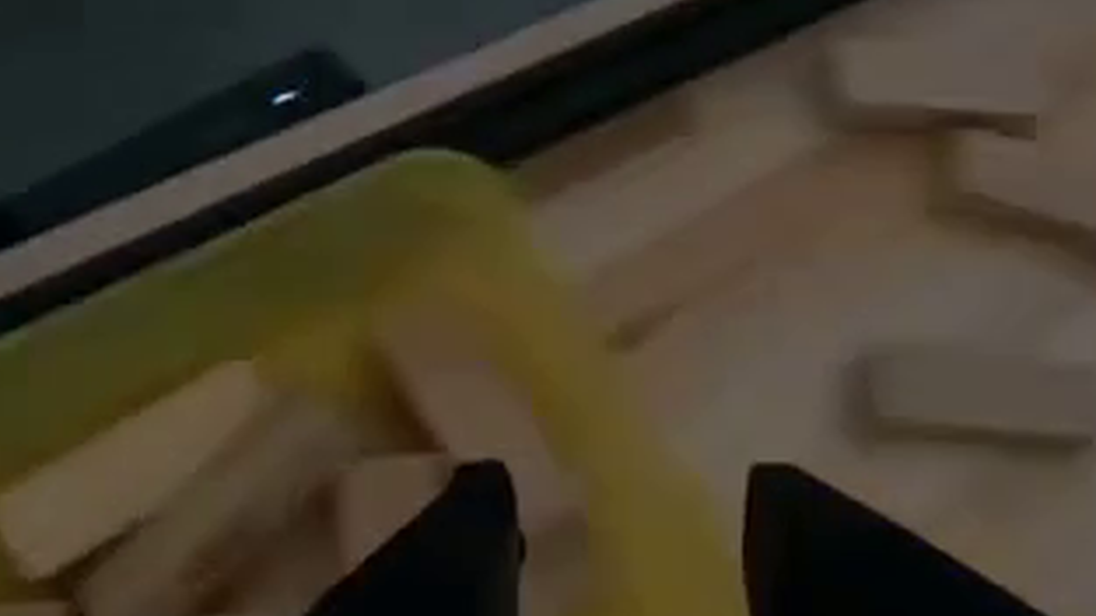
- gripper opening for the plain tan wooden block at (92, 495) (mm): 23
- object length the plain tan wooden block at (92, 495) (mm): 73
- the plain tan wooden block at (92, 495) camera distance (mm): 280
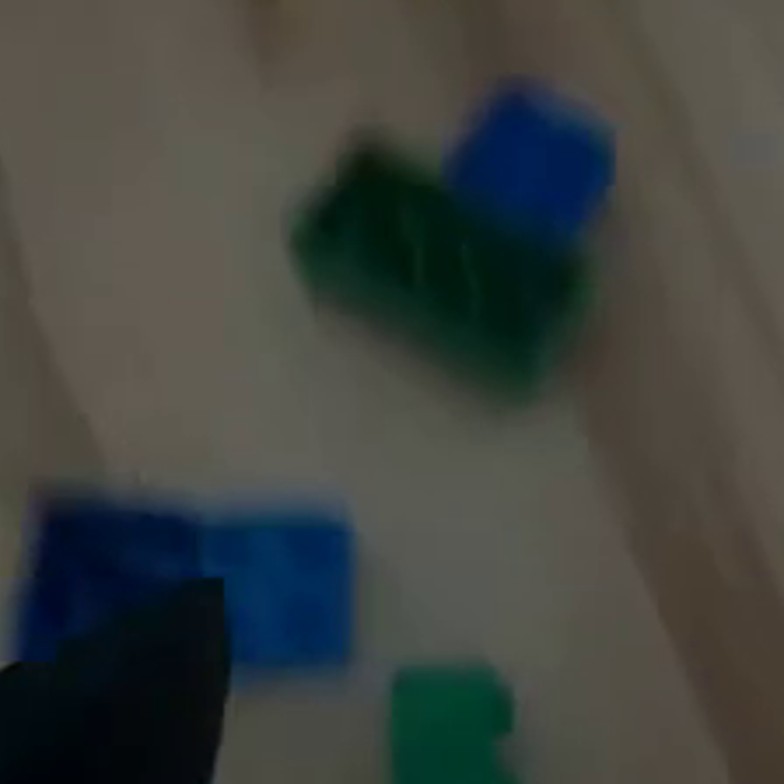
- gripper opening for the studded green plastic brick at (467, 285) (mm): 31
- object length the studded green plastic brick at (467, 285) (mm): 64
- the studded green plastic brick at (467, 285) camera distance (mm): 255
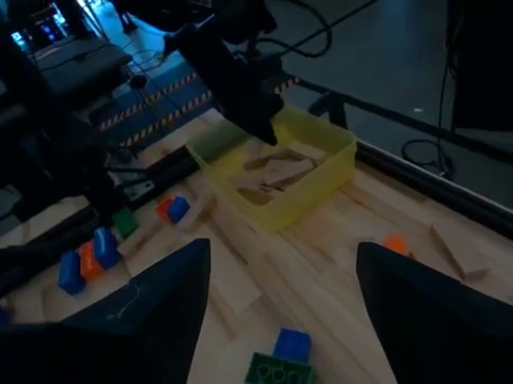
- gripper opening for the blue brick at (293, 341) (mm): 35
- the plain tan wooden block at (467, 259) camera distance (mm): 378
